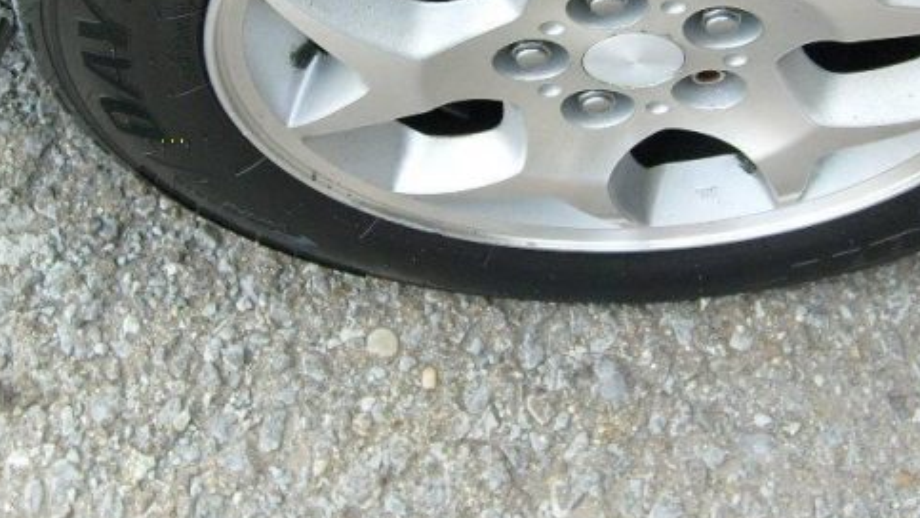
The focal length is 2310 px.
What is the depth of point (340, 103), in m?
1.176
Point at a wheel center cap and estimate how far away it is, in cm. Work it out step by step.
Position in the image: (635, 59)
Edges: (583, 61), (684, 58)
Apparent span = √((684 - 583)² + (61 - 58)²) = 101 px
True span ≈ 5.1 cm
Depth = focal length × true span / apparent span = 2310 × 5.1 / 101 = 116.6 cm
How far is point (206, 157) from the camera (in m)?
1.208
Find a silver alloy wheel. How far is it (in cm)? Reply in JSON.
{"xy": [639, 23], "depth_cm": 113.5}
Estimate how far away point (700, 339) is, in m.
1.339
